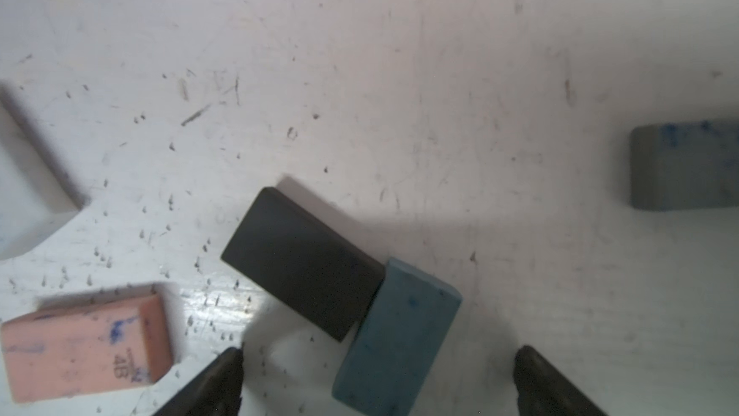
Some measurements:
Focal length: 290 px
Relative to the pink eraser at column 81, row 354, is steering to the left a move away from or toward it?
toward

With zero at the image's left edge, would a horizontal ruler reading at the grey eraser at column 701, row 169 exceed one at the blue eraser at column 393, row 345?
yes

Suppose the pink eraser at column 81, row 354 leans over sideways onto the grey eraser at column 701, row 169. Which side of the pink eraser at column 81, row 354 should be propped, left or right, camera's view?
right

